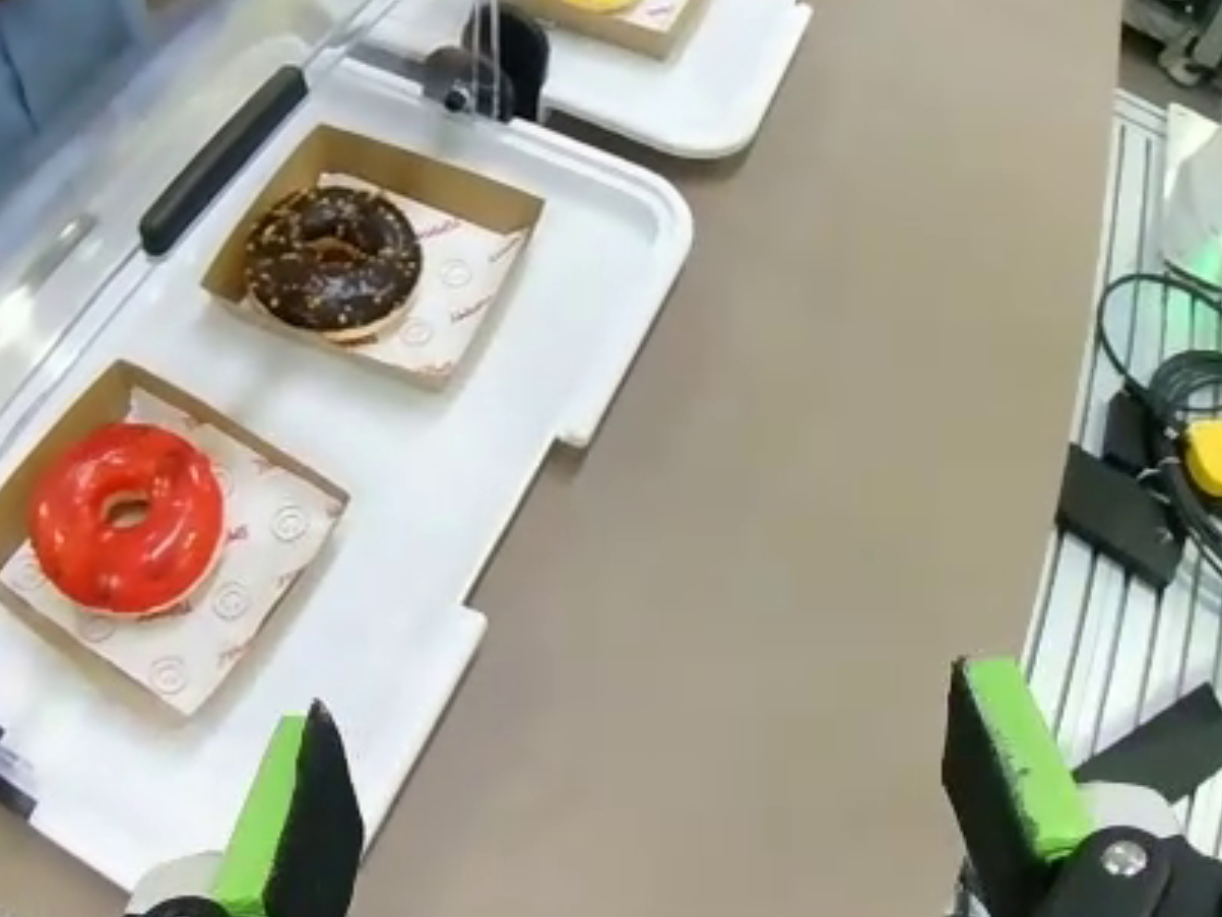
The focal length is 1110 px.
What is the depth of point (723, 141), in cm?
64.0
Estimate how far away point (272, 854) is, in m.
0.11
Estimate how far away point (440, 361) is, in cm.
56.3
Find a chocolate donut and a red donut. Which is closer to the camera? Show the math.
Chocolate donut: pixel (330, 254), depth: about 56.5 cm
Red donut: pixel (129, 507), depth: about 49.0 cm
Depths: 49.0 < 56.5
Closer to the camera: red donut
